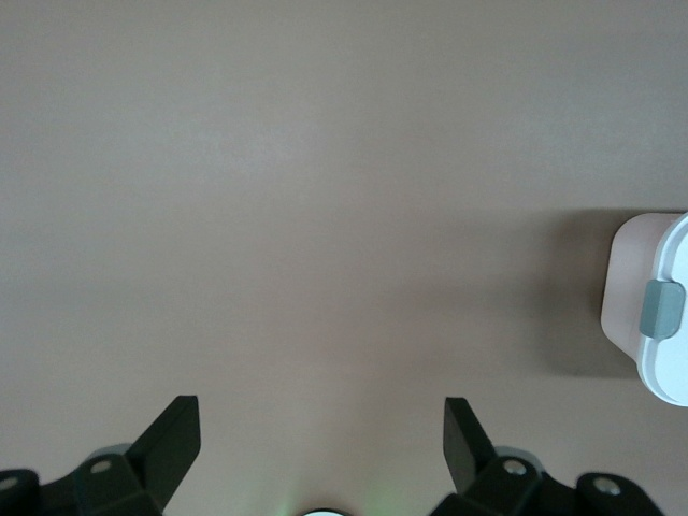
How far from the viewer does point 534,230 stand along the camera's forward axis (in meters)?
0.597

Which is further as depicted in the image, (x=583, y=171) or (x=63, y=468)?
(x=63, y=468)

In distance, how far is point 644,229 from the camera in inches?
20.47

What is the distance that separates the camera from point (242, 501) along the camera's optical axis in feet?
2.313

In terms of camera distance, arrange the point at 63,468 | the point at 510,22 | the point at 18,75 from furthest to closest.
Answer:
the point at 63,468 → the point at 18,75 → the point at 510,22

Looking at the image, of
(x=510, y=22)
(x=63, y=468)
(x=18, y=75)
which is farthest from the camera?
(x=63, y=468)

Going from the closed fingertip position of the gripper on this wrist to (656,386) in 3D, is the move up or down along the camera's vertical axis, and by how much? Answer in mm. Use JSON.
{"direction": "down", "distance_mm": 82}

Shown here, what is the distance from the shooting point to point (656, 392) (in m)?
0.486

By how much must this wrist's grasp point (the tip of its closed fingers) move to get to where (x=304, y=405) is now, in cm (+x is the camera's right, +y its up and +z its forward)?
(-5.8, -16.7, 50.1)

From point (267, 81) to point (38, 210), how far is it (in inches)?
15.56

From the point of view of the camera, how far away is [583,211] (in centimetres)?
58.9

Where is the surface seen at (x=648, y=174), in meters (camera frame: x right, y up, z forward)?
(0.420, 0.123, 0.575)

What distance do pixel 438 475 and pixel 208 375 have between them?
40.9 centimetres

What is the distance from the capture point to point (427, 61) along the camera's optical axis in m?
0.558

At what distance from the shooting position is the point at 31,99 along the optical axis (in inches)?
23.13

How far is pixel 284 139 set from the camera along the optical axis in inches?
23.06

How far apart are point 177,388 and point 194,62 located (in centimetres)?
49.2

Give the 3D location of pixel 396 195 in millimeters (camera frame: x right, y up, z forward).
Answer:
(69, 96, 595)

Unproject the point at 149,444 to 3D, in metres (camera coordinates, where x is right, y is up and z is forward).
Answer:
(-0.057, -0.052, 0.119)

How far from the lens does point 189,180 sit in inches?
23.68

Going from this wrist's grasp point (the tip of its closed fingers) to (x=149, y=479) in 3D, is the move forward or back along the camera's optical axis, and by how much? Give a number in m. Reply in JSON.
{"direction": "back", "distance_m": 0.046}

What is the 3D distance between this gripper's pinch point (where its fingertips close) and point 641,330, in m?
0.464

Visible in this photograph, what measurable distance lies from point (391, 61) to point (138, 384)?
624 millimetres

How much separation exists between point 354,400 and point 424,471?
0.171 meters

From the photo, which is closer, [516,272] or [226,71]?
[226,71]

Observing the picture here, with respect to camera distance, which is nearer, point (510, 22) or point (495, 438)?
point (510, 22)

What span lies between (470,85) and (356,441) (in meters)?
0.563
